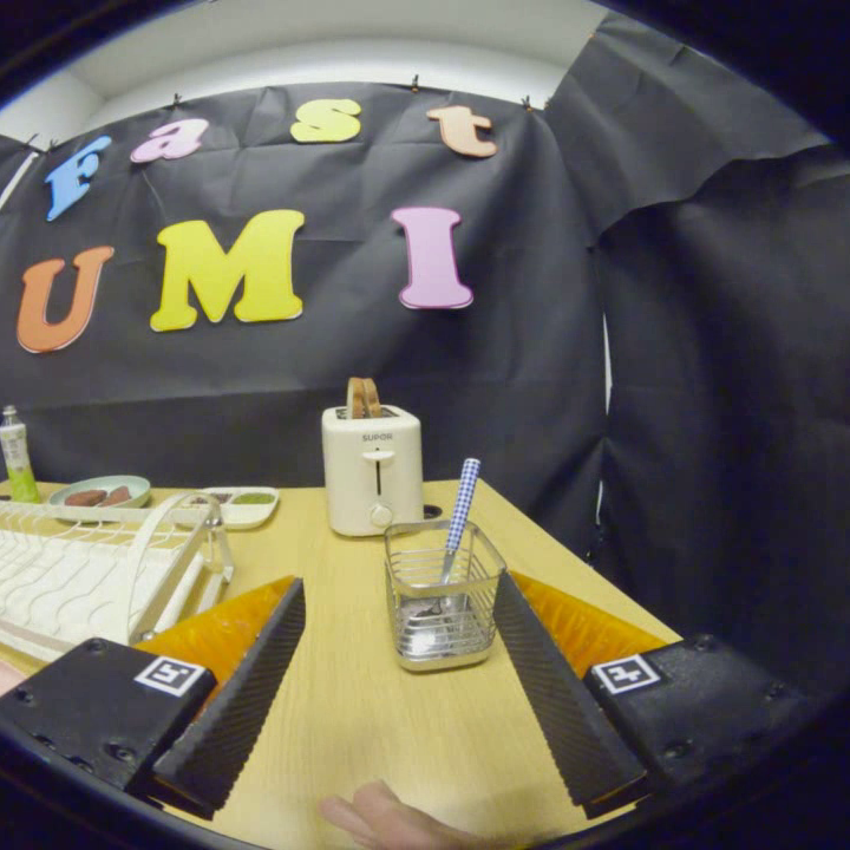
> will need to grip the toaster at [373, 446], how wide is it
0.118m
